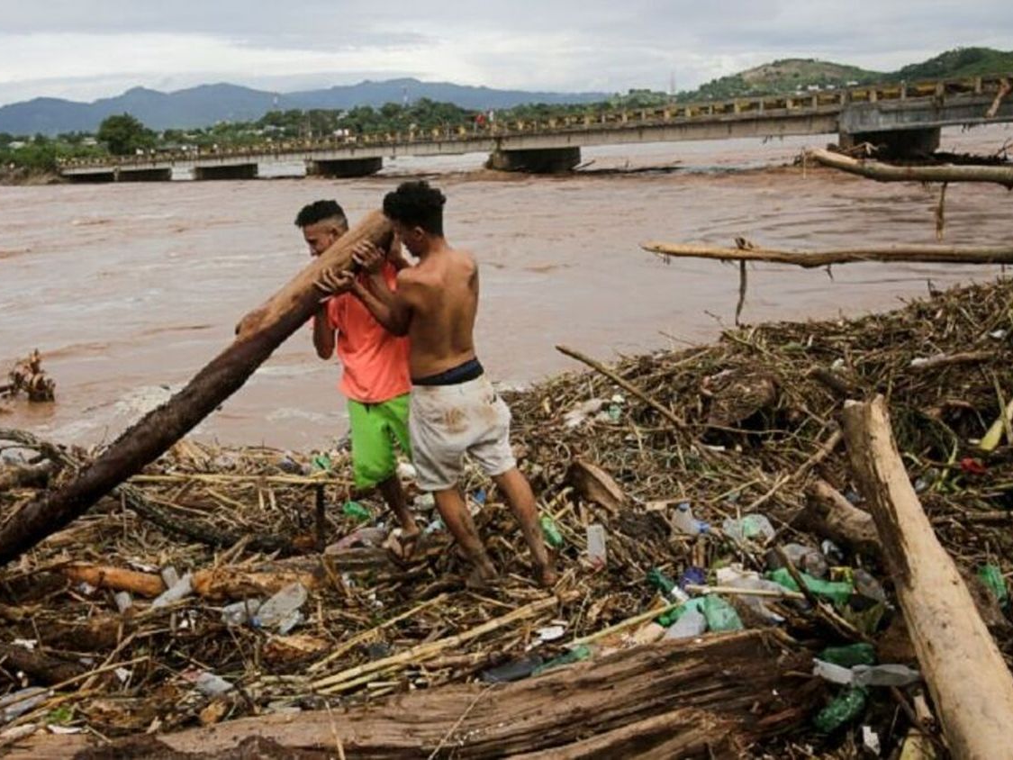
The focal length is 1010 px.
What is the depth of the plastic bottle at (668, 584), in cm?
348.6
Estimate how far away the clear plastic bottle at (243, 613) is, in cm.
349.4
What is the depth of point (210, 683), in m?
3.051
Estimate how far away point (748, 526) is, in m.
3.963
